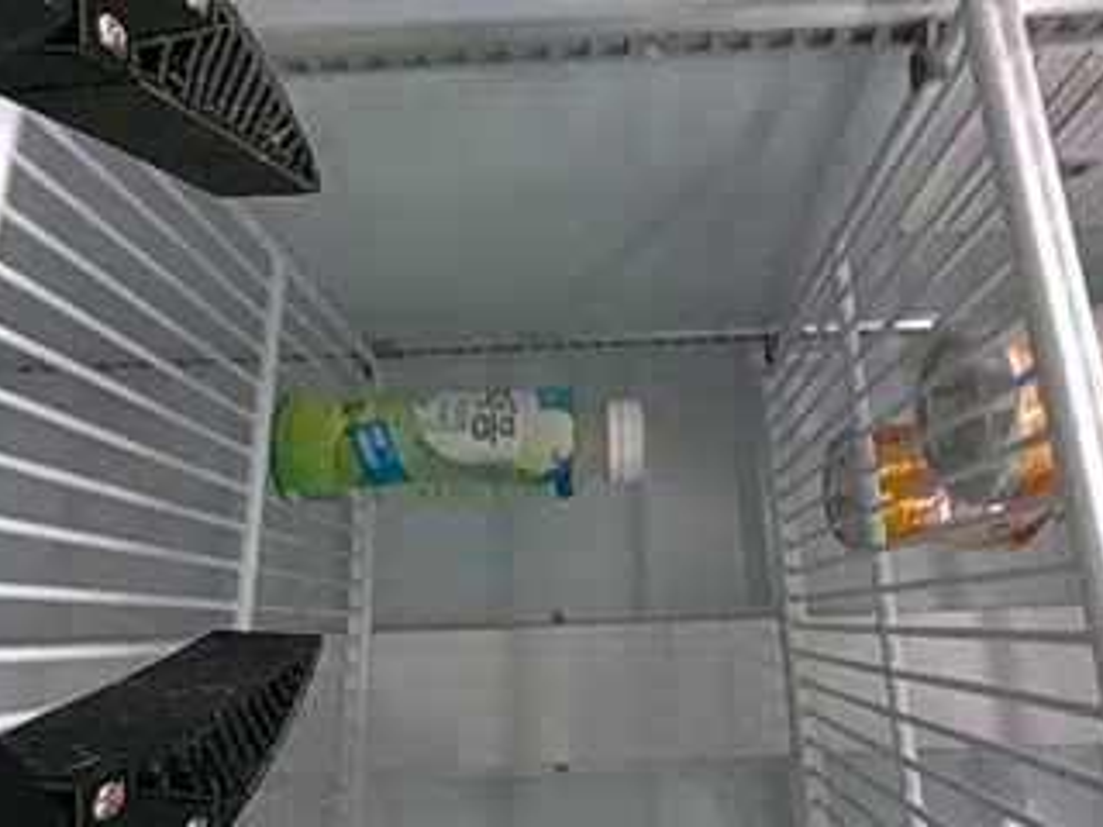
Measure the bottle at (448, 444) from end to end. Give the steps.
Physical size ~ 17.3 cm
Opposite edges: (274, 444), (642, 444)
Size in the image = 642 - 274 = 368 px
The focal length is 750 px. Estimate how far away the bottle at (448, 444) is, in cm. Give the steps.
Distance from the camera = focal length * physical size / size in the image = 750 * 17.3 / 368 = 35.3 cm
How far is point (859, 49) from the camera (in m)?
0.26
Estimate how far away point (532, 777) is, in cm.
47.6
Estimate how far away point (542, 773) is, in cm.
47.1
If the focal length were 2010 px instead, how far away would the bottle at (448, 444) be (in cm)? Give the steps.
Distance from the camera = focal length * physical size / size in the image = 2010 * 17.3 / 368 = 94.5 cm
